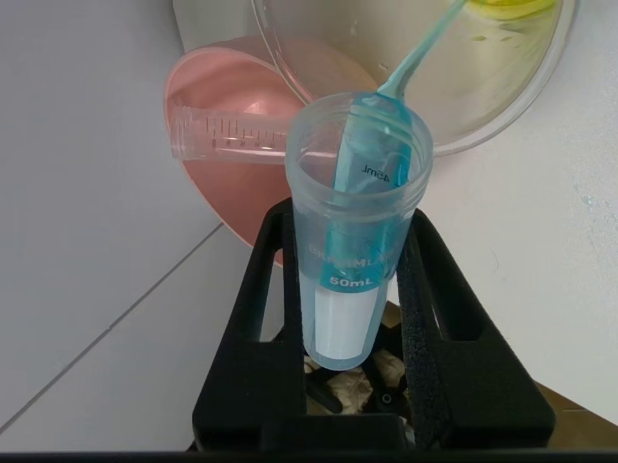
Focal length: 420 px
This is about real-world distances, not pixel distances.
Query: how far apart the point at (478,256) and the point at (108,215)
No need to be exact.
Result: Approximately 279 millimetres.
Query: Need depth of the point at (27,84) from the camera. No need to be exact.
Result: The point at (27,84) sits about 237 millimetres away.
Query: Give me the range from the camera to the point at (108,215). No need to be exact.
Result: Close to 325 millimetres.
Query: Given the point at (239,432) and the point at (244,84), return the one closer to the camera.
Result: That's the point at (239,432).
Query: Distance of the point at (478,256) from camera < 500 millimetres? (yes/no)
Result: Yes.
